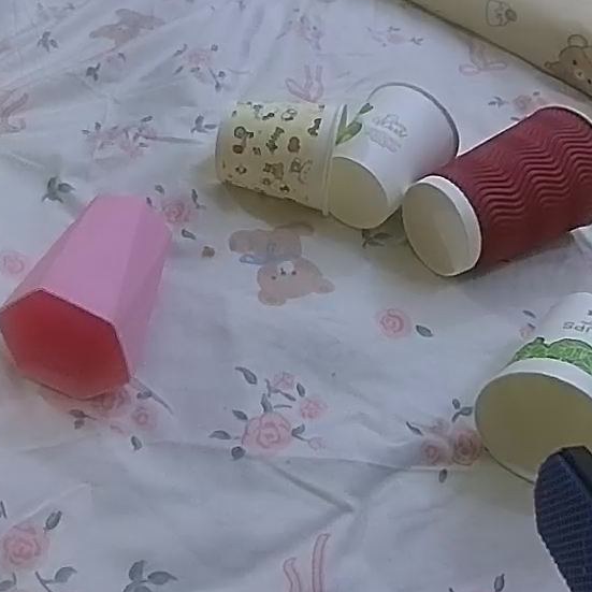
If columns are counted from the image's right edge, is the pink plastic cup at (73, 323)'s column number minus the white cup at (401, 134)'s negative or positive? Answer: Positive.
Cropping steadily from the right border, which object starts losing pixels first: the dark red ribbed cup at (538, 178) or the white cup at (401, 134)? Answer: The dark red ribbed cup.
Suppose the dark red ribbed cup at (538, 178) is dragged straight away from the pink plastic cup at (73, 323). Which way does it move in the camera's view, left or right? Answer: Right.
